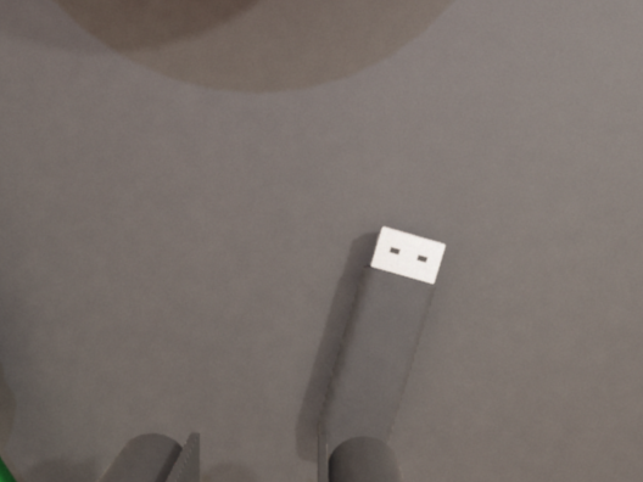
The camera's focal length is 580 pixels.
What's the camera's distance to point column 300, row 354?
about 13.0 centimetres

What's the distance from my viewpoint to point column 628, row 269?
about 13.3 centimetres

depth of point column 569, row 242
about 13.2 centimetres

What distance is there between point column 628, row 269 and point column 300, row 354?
about 7.8 centimetres

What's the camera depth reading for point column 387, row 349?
about 12.4 centimetres

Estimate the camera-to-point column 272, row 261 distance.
about 12.8 centimetres

